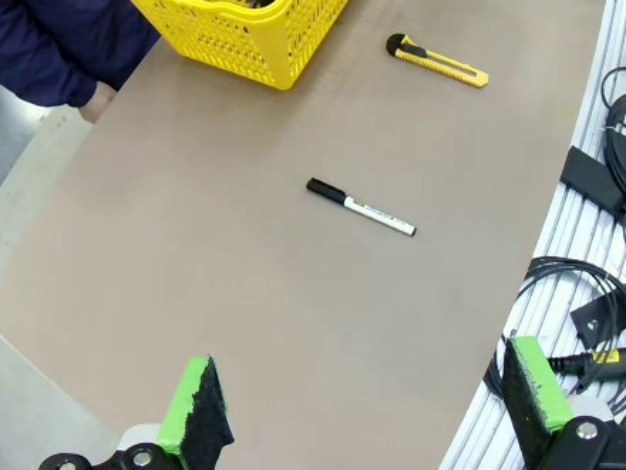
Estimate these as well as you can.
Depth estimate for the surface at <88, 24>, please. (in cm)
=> Depth: 76.8 cm.
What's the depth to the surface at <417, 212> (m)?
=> About 0.582 m from the camera.
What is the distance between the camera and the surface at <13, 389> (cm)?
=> Roughly 145.5 cm.
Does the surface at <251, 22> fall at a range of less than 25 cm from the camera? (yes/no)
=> no
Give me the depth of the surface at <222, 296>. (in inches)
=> The surface at <222, 296> sits about 22.7 in away.
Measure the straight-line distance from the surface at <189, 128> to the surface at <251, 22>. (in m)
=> They're about 0.222 m apart.
